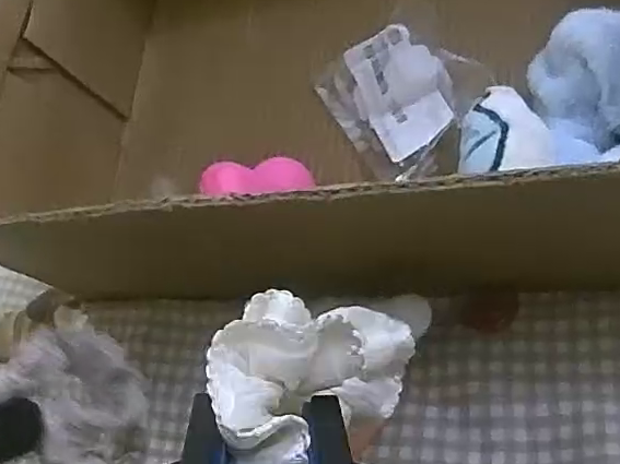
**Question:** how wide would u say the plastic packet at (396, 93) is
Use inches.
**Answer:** Around 2.1 in across.

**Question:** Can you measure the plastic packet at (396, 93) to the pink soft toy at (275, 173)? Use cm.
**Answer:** The distance is about 5.7 cm.

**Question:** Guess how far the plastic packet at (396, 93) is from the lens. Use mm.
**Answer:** I'd estimate 254 mm.

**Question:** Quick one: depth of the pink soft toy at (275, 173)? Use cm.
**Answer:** Estimated at 25.1 cm.

